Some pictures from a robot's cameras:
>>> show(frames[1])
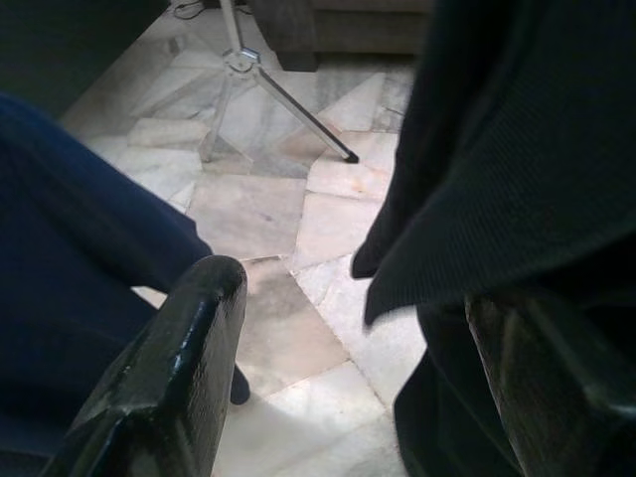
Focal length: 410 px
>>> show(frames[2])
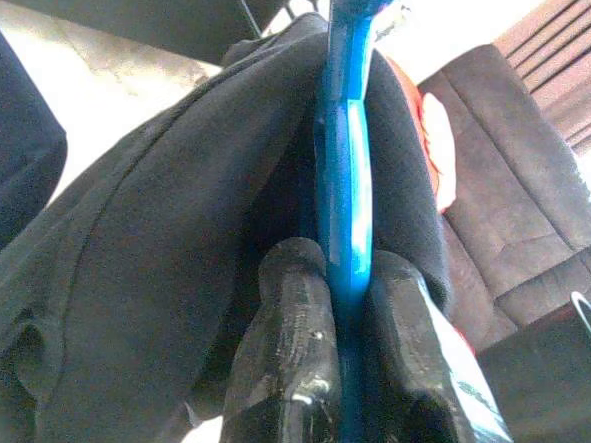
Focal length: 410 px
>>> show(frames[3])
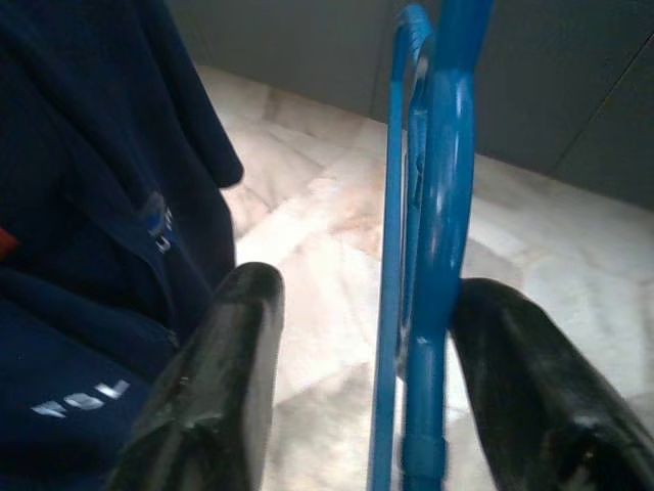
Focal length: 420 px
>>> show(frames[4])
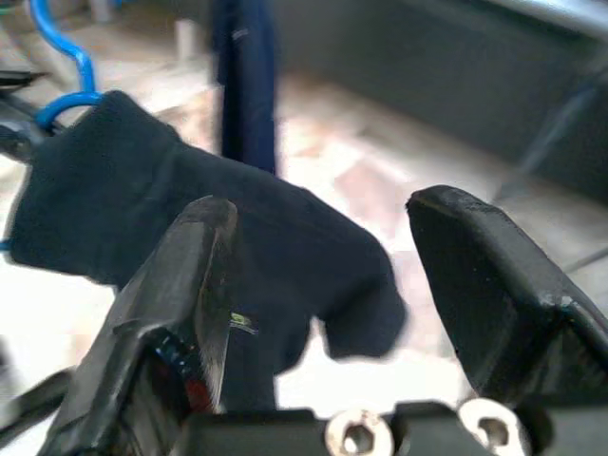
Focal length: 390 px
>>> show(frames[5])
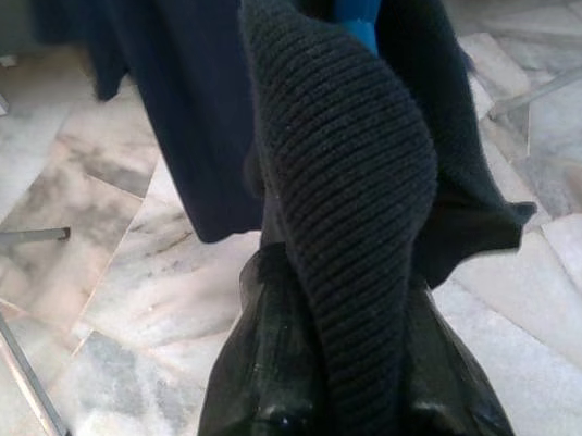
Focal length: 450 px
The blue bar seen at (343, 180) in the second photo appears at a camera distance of 79 millimetres.
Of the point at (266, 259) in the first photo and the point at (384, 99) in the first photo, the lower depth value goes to the point at (266, 259) in the first photo.
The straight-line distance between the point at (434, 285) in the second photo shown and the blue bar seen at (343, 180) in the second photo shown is 32 millimetres.
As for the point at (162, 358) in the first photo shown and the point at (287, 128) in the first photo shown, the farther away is the point at (287, 128) in the first photo shown.
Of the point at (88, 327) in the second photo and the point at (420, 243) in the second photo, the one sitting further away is the point at (88, 327) in the second photo.
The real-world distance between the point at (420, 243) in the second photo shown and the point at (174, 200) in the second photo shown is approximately 64 millimetres.
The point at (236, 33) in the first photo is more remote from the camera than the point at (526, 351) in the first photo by 722 millimetres.
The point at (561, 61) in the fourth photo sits 918 millimetres from the camera.
